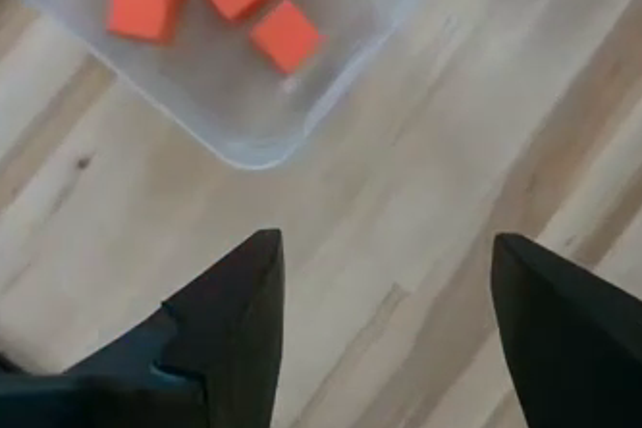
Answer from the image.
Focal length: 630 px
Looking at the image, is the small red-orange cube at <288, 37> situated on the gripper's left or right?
left
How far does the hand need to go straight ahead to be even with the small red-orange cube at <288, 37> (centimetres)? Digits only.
25.5
